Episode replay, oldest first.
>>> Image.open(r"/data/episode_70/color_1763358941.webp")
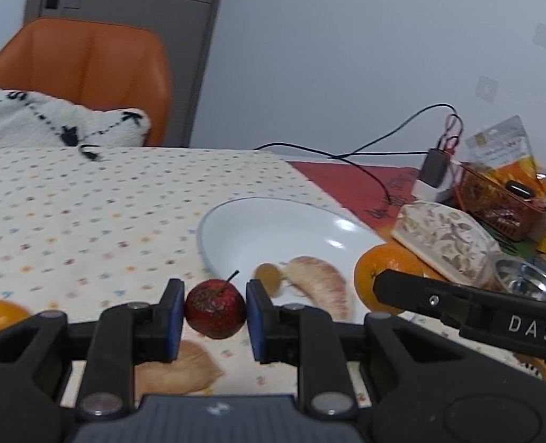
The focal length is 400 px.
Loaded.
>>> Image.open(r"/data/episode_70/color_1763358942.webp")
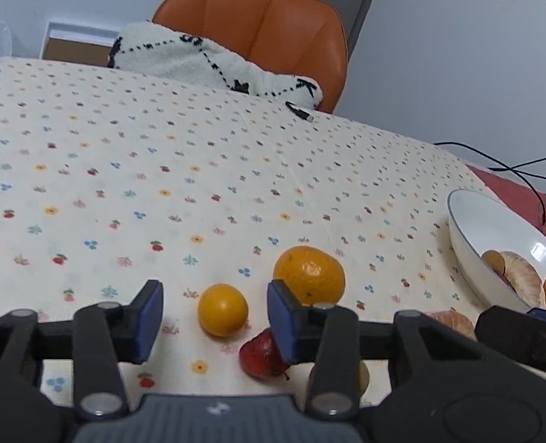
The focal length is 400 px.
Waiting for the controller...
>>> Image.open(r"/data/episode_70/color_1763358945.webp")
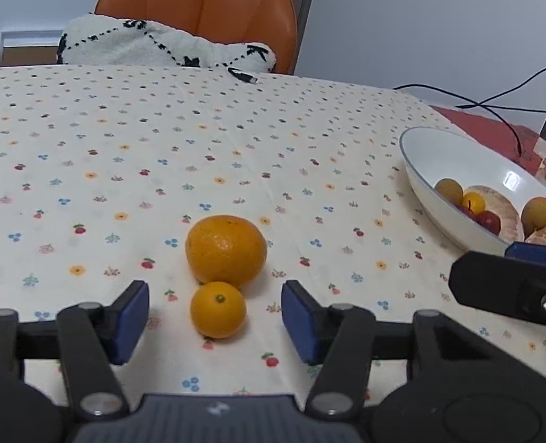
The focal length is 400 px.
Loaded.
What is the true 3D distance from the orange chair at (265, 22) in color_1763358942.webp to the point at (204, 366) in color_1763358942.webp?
About 895 millimeters.
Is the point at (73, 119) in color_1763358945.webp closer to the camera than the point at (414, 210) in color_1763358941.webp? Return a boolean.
True
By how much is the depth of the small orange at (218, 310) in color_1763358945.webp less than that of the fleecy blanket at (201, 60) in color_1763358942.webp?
604 millimeters.
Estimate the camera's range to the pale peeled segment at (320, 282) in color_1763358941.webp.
About 334 millimeters.
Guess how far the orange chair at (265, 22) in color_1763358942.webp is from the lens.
About 874 millimeters.
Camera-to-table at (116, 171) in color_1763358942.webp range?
About 258 millimeters.
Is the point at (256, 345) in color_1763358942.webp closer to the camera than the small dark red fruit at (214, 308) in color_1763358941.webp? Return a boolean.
False
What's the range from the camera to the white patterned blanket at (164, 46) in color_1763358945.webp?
About 735 millimeters.
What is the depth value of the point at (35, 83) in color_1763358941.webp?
About 775 millimeters.
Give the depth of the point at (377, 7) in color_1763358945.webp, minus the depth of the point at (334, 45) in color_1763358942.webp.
431 millimeters.
